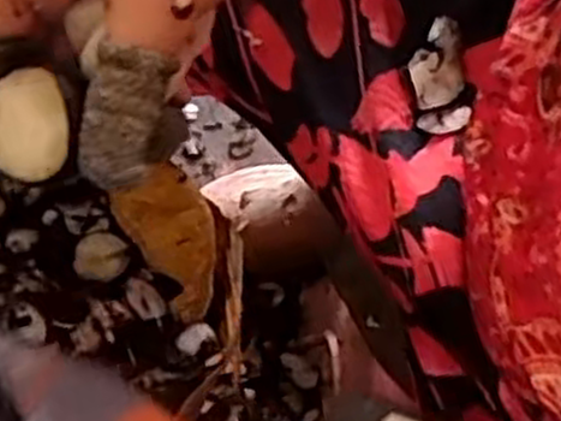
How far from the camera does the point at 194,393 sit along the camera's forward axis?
1.795ft

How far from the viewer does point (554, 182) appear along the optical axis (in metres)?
0.302

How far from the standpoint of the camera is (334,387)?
56.9 centimetres

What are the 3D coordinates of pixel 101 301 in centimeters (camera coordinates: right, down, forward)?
(-10.5, 5.3, 54.5)

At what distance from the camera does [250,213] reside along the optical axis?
71.0cm

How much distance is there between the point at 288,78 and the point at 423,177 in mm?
74

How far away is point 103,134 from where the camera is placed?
0.282 m

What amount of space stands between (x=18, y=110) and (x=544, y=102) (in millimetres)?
169

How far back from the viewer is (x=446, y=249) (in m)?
0.365

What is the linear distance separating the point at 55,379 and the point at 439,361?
149 mm

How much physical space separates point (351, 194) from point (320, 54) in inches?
2.50

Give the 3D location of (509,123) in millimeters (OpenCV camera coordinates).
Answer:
(77, -30, 334)

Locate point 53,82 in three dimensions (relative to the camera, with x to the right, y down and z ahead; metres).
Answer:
(-0.071, -0.040, 0.287)

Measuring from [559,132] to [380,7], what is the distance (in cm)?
12.6

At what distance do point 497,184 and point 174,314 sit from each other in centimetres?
29.3

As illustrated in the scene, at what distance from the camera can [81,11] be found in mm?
310

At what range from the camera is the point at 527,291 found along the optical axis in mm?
309

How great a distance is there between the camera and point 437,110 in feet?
1.307
